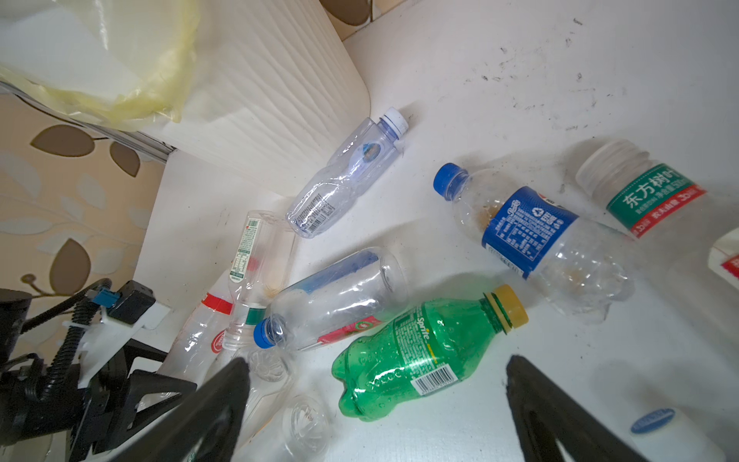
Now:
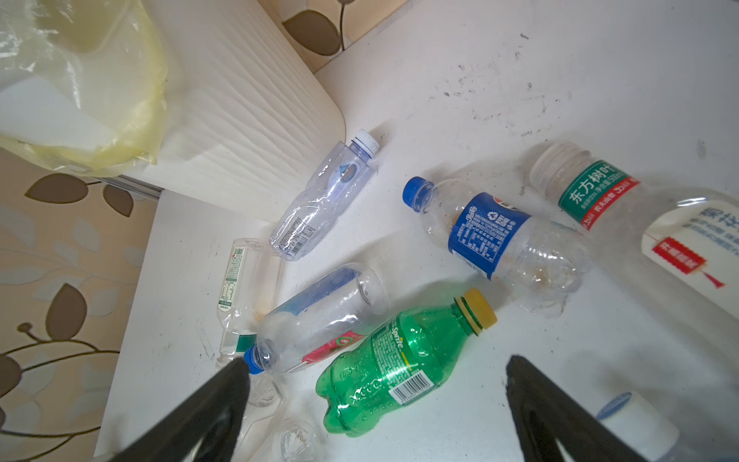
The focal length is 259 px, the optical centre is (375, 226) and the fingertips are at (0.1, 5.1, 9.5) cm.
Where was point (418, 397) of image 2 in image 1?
[439, 390]
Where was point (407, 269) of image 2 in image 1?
[430, 258]
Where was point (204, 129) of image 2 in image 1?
[230, 90]
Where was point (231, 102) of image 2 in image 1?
[261, 62]
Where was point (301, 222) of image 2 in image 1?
[321, 199]
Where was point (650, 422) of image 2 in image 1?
[696, 443]
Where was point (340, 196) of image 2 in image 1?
[361, 176]
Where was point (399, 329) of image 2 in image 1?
[425, 320]
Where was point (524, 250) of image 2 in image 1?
[567, 251]
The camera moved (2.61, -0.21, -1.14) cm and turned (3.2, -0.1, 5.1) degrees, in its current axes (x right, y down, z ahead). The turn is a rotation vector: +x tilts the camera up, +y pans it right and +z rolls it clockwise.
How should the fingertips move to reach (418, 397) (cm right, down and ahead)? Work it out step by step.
In image 1: (439, 390)
Lens distortion: small
With the camera's turn undone = (439, 390) rotated by (-3.2, 0.1, -5.1) degrees = (457, 404)
Disparity in x = 457 - 418 = 39 px
Pixels from centre = 457 - 375 = 82 px
Depth = (focal length * move right - pixels from centre * move ahead) / disparity = (259 * 2.61 - 82 * (-1.14)) / 39 = (675.99 - (-93.48)) / 39 = 769.47 / 39 = 19.7 cm
Right of the camera ≈ 3.3 cm
Down from the camera ≈ 12.2 cm
From the fingertips = (right, down, depth) - fingertips = (3.3, 12.2, 19.7) - (0.1, 5.1, 9.5) = (3.2, 7.1, 10.2) cm
If I closed now, would that point be between the fingertips? no
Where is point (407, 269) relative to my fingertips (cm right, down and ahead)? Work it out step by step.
In image 1: (430, 258)
Lens distortion: small
With the camera's turn undone = (430, 258) rotated by (-3.2, 0.1, -5.1) degrees = (434, 268)
Disparity in x = 434 - 407 = 27 px
Pixels from centre = 434 - 375 = 59 px
Depth = (focal length * move right - pixels from centre * move ahead) / disparity = (259 * 2.61 - 59 * (-1.14)) / 27 = (675.99 - (-67.26)) / 27 = 743.25 / 27 = 27.5 cm
Right of the camera ≈ 3.5 cm
Down from the camera ≈ 4.3 cm
From the fingertips = (right, down, depth) - fingertips = (3.5, 4.3, 27.5) - (0.1, 5.1, 9.5) = (3.4, -0.8, 18.0) cm
If I closed now, would that point be between the fingertips? no
